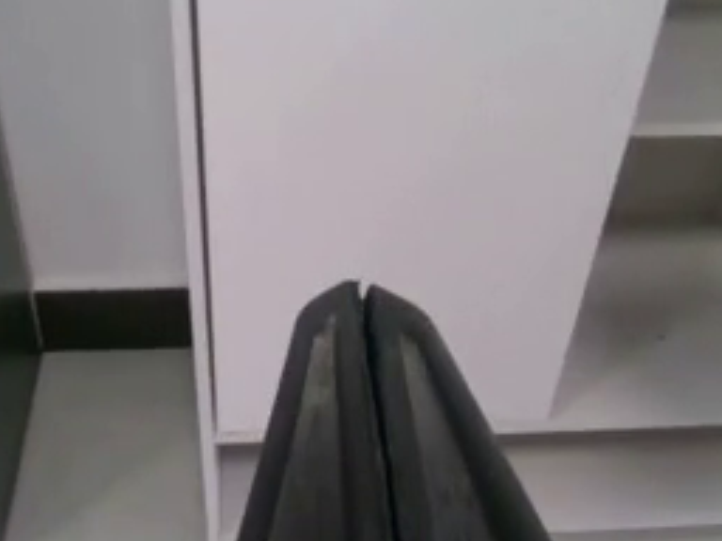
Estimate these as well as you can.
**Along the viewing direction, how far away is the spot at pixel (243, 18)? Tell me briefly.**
Maybe 0.453 metres.

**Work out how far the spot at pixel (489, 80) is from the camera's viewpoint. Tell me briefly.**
Roughly 0.487 metres.

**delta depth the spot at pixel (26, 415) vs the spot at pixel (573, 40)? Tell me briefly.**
Looks like 0.287 metres.

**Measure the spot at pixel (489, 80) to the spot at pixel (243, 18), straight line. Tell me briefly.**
Straight line: 0.128 metres.

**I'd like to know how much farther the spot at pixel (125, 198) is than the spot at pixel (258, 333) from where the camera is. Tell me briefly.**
Looks like 0.214 metres.

